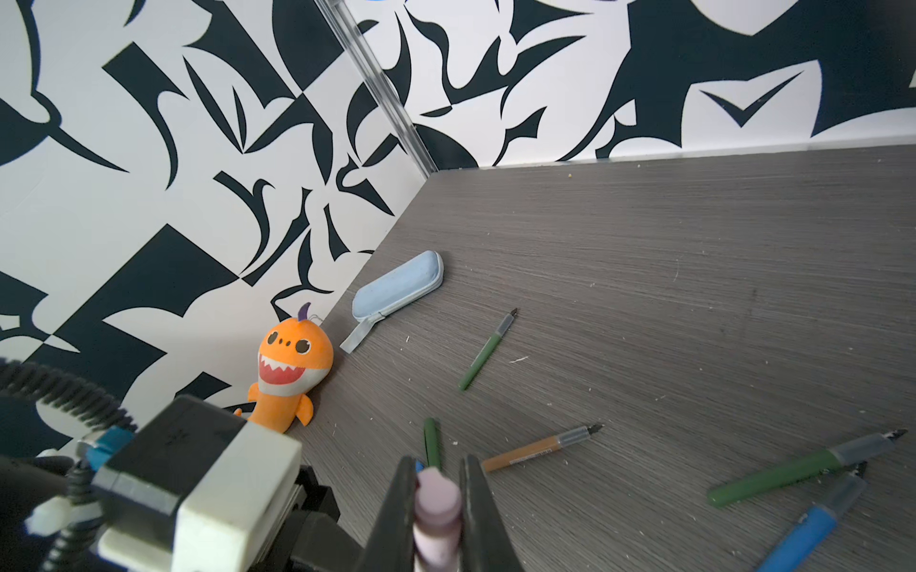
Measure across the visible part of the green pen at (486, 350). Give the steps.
Physical size ≈ 12.3 cm
Edge pixels: (460, 389), (517, 308)
Size in pixels = √((517 − 460)² + (389 − 308)²) = 99 px
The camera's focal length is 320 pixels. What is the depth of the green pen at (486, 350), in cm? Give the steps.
Distance from the camera = focal length × physical size / size in pixels = 320 × 12.3 / 99 = 39.8 cm
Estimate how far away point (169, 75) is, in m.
0.485
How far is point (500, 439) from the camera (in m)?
0.345
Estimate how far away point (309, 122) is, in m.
0.632
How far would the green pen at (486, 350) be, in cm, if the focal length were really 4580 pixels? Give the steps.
Distance from the camera = focal length × physical size / size in pixels = 4580 × 12.3 / 99 = 569.0 cm
